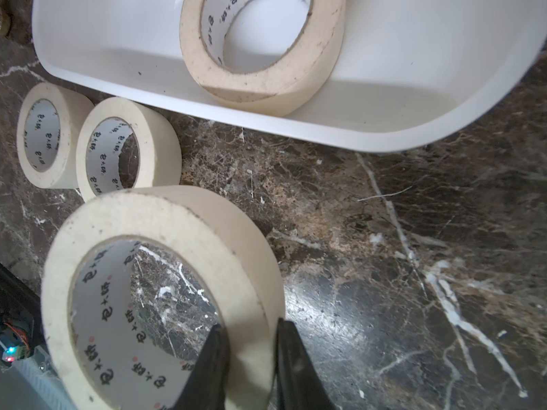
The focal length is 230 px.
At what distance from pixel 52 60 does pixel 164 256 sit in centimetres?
19.8

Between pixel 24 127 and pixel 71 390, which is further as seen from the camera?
pixel 24 127

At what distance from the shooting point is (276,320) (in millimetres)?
86

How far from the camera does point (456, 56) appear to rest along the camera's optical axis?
0.504ft

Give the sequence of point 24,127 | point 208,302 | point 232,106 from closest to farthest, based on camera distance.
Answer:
point 232,106
point 208,302
point 24,127

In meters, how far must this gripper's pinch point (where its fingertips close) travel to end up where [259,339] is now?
0.02

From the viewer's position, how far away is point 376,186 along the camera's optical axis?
0.18 metres

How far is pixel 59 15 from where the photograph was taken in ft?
0.65

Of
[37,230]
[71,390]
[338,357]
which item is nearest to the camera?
[71,390]

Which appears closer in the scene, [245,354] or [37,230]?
[245,354]

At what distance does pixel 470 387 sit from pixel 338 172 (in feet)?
0.52

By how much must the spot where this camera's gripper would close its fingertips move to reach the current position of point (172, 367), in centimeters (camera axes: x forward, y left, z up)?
(3.1, 4.9, -3.6)

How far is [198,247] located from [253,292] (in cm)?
2.4

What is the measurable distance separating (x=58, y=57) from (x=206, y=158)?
6.25 inches

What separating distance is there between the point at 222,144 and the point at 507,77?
0.595 ft

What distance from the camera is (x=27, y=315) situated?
31.5cm

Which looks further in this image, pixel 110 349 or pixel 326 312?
pixel 326 312

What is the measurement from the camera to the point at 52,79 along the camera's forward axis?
295 mm

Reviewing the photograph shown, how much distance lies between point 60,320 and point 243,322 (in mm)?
92

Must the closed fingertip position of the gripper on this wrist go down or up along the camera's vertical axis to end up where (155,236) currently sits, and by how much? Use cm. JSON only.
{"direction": "up", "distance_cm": 3.9}

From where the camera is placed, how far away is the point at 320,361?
19.3cm

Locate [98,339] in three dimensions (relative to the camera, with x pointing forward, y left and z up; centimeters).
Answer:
(10.9, 8.9, -6.4)

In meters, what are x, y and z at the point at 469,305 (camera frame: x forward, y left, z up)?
(0.163, -0.126, -0.061)

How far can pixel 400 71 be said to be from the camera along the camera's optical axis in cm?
16.7

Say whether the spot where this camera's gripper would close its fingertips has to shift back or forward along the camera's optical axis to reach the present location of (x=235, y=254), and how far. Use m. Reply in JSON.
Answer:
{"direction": "back", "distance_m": 0.017}

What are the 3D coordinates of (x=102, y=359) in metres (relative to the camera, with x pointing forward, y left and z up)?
(0.107, 0.086, -0.072)

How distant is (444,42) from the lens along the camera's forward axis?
0.518 ft
